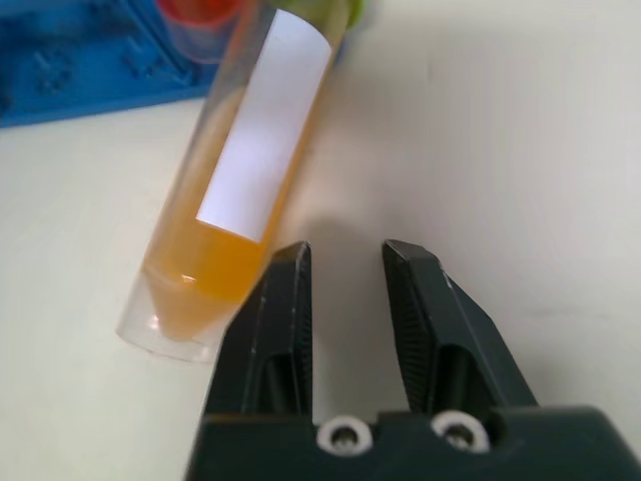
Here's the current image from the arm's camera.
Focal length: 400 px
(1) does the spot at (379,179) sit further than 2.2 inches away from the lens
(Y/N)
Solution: Y.
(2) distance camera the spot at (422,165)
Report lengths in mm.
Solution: About 115 millimetres.
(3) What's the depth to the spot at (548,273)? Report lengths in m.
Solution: About 0.103 metres.
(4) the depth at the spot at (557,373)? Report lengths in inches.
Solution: About 3.8 inches.
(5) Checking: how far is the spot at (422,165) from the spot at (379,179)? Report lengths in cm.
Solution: About 1.3 centimetres.
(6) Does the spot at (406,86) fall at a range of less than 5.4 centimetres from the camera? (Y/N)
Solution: N.
